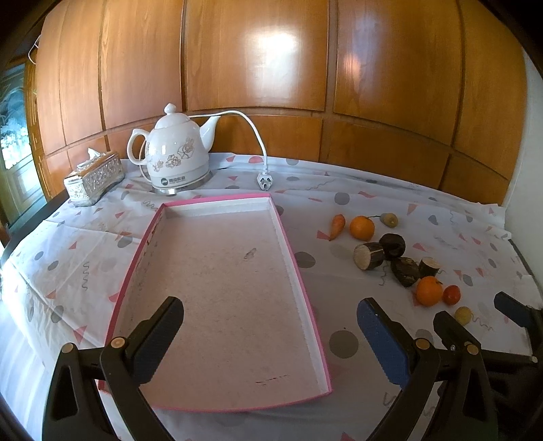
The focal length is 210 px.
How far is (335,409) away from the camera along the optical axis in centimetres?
12.1

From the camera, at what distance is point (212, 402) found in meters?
0.124

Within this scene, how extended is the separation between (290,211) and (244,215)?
7.7 cm

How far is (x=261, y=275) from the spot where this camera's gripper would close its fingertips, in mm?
107

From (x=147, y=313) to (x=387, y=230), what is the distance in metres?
0.386

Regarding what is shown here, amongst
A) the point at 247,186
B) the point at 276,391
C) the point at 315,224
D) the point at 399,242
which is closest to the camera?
the point at 276,391

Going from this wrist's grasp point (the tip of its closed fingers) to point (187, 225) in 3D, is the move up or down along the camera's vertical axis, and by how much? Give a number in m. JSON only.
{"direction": "up", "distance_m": 0.050}

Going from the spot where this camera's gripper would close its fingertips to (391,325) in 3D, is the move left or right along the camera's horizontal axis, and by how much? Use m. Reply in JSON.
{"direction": "right", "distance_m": 0.054}

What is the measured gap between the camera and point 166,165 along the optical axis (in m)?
0.374

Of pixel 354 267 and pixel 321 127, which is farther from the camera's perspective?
pixel 321 127

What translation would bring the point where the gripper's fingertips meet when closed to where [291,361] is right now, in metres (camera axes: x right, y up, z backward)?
(0.019, -0.075, -0.027)

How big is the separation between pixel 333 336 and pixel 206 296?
0.138 metres

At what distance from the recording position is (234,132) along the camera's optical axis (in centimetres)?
49.6

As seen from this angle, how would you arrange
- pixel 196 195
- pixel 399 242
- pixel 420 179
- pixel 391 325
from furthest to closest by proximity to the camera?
pixel 420 179, pixel 196 195, pixel 399 242, pixel 391 325

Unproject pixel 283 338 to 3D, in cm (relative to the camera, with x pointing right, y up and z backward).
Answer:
(1.3, -9.5, -17.6)

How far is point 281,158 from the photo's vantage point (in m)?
0.486

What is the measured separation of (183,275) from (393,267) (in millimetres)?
271

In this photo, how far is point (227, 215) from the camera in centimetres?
33.4

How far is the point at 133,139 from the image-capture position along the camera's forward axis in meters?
0.373

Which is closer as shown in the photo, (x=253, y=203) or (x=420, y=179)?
(x=253, y=203)

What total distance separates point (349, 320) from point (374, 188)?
14.47 inches

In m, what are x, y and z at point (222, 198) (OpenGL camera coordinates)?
(-0.078, 0.061, -0.336)

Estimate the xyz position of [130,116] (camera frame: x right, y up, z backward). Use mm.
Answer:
(-456, 390, -485)

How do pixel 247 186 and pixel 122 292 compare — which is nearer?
pixel 122 292

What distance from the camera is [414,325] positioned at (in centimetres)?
18.2

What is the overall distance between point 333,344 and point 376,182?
454 mm

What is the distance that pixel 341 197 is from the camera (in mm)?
381
